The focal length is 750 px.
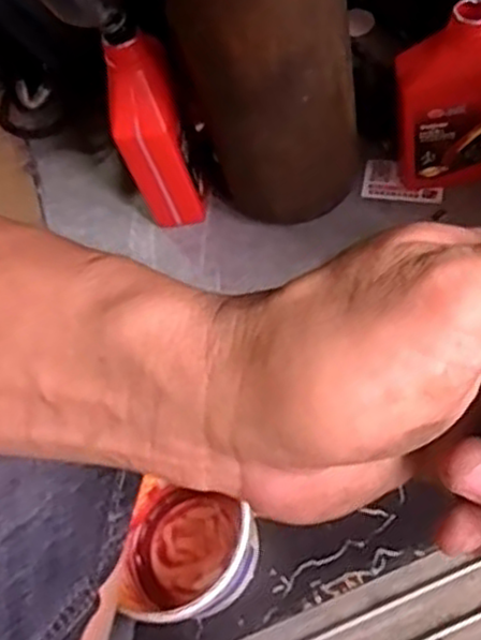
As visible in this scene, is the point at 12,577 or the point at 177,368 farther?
the point at 12,577

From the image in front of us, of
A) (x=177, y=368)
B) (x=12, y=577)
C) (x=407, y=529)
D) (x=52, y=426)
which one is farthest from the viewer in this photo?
(x=407, y=529)

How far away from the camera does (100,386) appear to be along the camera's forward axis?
8.76 inches

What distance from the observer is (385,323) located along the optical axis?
0.181 m

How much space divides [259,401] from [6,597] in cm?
18.4

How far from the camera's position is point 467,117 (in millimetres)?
698

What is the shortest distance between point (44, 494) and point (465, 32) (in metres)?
0.513

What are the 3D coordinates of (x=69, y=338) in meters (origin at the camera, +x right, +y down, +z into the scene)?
(-0.047, 0.004, 0.224)

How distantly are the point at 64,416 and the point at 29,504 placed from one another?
0.096 m

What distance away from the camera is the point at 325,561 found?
671 millimetres

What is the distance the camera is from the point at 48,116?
3.009ft

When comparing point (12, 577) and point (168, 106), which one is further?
point (168, 106)

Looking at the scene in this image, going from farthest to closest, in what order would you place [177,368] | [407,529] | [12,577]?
[407,529], [12,577], [177,368]

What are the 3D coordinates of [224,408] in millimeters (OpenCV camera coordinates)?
(-3, 22, 200)

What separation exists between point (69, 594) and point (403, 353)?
0.224 meters

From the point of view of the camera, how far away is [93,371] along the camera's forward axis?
0.222 m

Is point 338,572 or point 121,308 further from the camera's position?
point 338,572

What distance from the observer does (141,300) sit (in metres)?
0.217

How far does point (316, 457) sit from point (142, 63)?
1.893 feet

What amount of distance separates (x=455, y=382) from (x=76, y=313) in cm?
10.7

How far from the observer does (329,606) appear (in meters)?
0.650

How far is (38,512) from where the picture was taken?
320 millimetres

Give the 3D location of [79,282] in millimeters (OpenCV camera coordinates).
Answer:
(-46, -12, 228)
